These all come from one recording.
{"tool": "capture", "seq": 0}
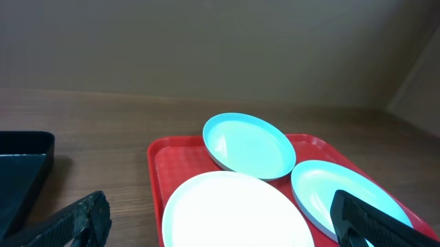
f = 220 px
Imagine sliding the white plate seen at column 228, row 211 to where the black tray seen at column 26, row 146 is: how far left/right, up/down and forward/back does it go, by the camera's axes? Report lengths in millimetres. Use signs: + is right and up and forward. (-290, +91, +5)
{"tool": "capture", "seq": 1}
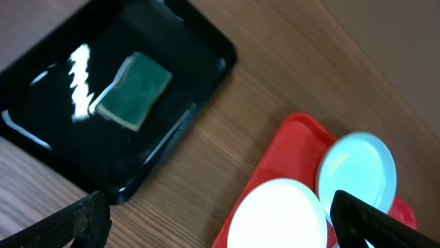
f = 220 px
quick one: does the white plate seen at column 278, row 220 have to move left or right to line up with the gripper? left
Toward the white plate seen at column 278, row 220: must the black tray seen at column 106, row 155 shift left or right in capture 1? right
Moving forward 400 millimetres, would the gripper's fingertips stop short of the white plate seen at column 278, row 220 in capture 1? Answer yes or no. No.
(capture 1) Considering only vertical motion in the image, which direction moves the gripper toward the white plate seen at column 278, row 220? down
